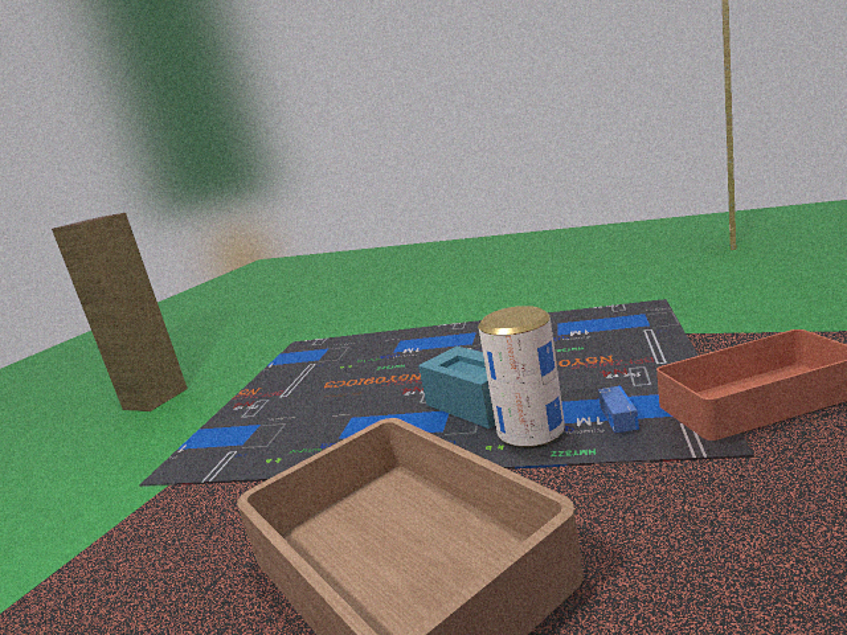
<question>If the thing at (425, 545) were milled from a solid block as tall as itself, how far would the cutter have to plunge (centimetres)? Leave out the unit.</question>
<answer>5</answer>
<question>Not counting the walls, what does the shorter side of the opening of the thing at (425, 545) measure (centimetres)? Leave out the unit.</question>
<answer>14</answer>
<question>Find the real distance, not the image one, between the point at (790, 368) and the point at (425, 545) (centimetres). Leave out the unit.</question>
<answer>42</answer>
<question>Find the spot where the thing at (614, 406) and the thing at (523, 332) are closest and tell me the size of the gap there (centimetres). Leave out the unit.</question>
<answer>4</answer>
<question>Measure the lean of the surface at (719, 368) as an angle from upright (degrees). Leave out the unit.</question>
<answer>0</answer>
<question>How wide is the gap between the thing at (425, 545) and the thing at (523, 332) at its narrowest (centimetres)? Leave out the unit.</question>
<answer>8</answer>
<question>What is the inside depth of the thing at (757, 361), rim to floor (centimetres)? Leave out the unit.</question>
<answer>4</answer>
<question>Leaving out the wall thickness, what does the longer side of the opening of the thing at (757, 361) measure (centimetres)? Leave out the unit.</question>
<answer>16</answer>
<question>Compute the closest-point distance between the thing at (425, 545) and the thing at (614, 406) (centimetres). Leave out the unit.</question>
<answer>15</answer>
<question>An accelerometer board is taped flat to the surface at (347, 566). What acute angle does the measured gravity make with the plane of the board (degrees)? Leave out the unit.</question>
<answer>90</answer>
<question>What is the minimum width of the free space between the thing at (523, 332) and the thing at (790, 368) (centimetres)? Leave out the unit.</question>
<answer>10</answer>
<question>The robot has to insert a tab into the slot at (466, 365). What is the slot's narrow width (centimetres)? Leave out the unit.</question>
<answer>3</answer>
